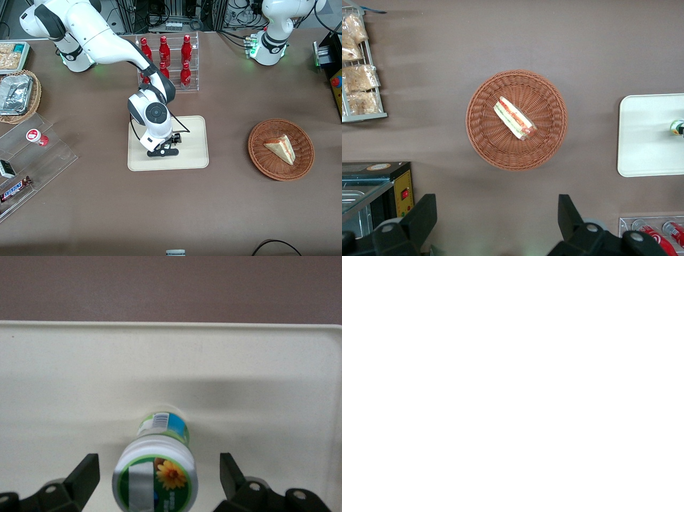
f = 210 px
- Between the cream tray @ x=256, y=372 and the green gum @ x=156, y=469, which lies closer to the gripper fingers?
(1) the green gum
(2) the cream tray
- (1) the green gum
